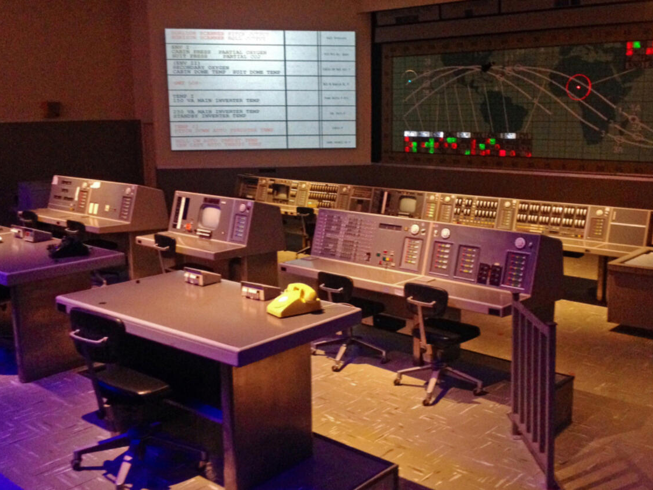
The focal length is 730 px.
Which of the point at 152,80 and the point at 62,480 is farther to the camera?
the point at 152,80

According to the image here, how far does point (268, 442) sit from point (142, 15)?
25.5ft

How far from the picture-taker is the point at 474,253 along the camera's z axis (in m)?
4.81

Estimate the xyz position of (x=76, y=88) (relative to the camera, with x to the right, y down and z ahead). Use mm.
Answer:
(-3291, -2061, 9636)

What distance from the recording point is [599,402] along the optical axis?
14.5 ft

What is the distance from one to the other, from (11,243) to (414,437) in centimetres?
353

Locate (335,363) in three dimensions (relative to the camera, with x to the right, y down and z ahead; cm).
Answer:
(6, 84, 517)

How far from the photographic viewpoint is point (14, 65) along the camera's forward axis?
29.7 feet

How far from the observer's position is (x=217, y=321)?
3.41 meters

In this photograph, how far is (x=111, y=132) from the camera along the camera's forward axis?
9967 mm

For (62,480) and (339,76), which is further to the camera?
(339,76)

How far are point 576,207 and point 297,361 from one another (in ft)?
12.7

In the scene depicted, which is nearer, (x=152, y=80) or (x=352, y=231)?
(x=352, y=231)

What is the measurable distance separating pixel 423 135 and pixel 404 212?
74.4 inches

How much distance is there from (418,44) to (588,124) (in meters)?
2.43

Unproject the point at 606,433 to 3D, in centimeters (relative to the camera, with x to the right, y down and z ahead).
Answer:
(155, 104, 400)

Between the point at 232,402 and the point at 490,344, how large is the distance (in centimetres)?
301

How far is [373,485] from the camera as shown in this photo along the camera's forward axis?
10.8ft

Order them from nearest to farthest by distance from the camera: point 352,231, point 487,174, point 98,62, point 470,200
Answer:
point 352,231 → point 470,200 → point 487,174 → point 98,62

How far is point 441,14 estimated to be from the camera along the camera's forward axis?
27.7ft

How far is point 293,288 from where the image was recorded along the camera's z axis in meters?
3.54

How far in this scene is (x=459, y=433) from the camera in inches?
159

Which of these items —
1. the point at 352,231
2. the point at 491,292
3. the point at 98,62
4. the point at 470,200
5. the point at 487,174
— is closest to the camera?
the point at 491,292
